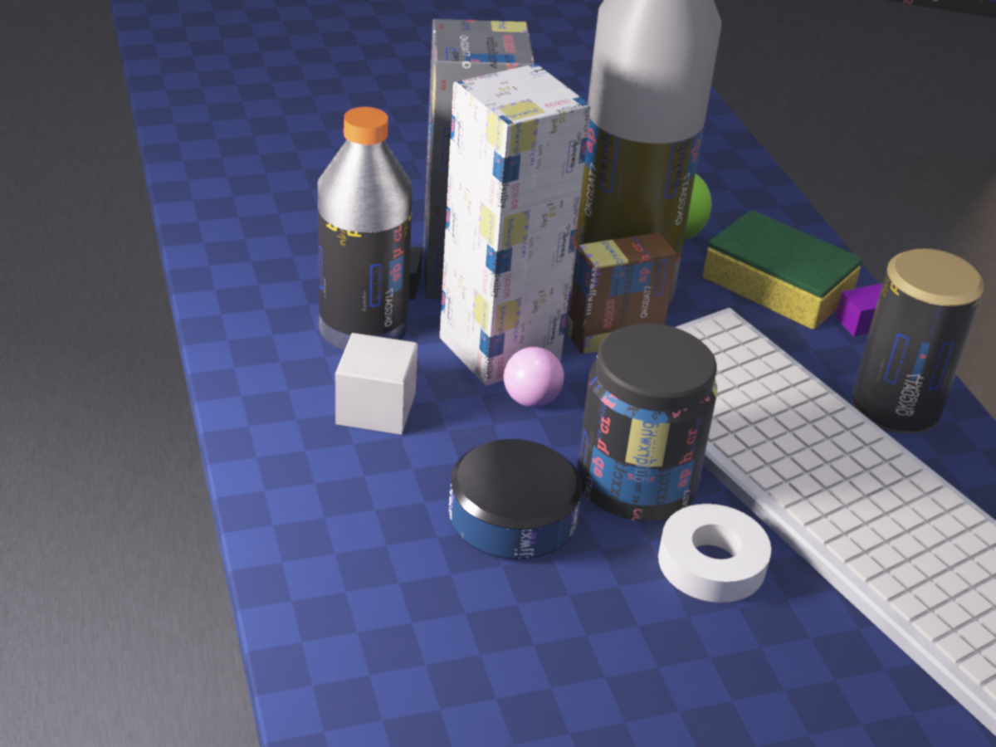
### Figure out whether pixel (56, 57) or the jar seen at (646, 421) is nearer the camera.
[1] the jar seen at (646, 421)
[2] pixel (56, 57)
[1]

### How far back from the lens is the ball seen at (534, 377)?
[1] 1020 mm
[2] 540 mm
[1]

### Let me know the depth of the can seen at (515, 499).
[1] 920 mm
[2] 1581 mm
[1]

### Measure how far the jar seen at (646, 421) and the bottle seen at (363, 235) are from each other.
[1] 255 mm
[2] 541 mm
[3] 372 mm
[1]

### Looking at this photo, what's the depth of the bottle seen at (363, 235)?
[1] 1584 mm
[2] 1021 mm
[2]

